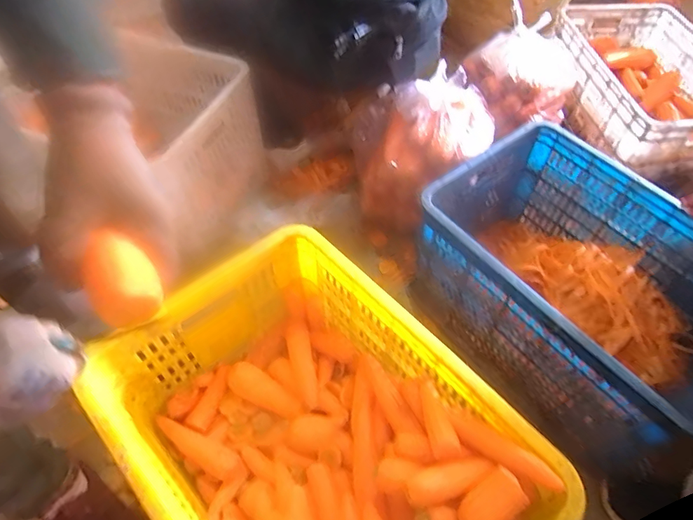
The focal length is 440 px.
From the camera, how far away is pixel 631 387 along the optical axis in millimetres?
563

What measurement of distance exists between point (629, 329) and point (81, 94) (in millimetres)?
884

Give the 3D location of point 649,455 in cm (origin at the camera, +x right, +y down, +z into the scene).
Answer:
(44.7, 28.9, 61.4)

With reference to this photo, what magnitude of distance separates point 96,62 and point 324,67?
0.634 metres

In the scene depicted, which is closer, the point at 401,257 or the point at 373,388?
the point at 373,388

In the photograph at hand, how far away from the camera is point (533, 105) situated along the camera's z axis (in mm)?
978

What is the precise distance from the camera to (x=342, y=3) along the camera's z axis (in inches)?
31.01

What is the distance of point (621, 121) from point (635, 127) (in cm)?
4.9

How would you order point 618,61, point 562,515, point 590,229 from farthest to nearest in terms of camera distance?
point 618,61, point 590,229, point 562,515

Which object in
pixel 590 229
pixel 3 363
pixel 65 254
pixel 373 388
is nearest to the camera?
pixel 65 254

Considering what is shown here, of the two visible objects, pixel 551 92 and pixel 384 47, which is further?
pixel 551 92

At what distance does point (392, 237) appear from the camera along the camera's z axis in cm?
104.2

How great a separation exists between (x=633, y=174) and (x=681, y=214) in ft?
0.356

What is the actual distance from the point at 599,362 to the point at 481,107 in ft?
1.856

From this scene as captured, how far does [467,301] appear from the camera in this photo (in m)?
0.808

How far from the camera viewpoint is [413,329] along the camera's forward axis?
596mm

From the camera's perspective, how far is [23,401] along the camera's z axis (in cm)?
35.2

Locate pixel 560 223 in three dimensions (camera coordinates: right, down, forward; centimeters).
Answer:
(49.3, -8.4, 97.3)

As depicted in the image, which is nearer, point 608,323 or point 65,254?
point 65,254

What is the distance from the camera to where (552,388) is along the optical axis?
736mm

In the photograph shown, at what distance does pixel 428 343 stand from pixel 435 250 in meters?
0.253

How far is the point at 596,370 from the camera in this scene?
606 millimetres

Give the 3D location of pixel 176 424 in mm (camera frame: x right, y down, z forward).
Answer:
(-266, 259, 719)
